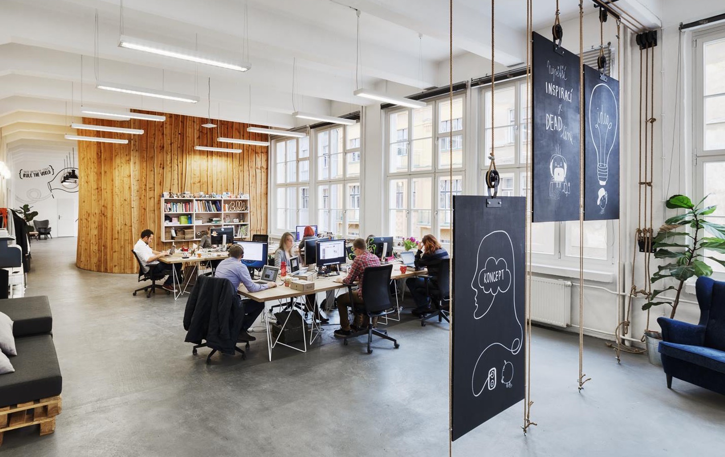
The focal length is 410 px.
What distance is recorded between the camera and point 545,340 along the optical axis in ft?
17.5

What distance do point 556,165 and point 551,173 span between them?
0.09m

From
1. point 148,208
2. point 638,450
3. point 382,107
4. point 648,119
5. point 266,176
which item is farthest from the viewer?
point 266,176

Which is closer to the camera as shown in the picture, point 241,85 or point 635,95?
point 635,95

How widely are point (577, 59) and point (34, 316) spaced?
17.7 feet

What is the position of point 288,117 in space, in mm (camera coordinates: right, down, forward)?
(-2172, -3262, 12039)

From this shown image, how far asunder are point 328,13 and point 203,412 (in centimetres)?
494

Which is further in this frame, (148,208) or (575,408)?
(148,208)

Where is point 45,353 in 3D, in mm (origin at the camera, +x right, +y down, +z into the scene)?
(-2670, 1055, 3453)

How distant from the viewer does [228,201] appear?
12320 millimetres

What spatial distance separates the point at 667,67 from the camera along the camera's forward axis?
481cm

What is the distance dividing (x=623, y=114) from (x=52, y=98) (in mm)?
10376

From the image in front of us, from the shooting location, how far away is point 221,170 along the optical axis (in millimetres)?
12141

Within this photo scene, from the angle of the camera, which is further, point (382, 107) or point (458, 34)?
point (382, 107)

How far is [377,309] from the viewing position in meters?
4.98

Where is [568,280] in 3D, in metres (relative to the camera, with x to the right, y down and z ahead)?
(2.90, 0.73, 5.77)

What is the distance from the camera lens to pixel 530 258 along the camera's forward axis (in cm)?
249

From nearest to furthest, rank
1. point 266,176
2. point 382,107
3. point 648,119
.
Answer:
point 648,119 < point 382,107 < point 266,176

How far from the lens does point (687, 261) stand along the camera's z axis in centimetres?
442

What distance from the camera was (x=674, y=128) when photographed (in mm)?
4777

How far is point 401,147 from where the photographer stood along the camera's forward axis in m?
8.63

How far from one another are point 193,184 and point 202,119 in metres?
1.87

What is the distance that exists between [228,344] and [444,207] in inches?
186
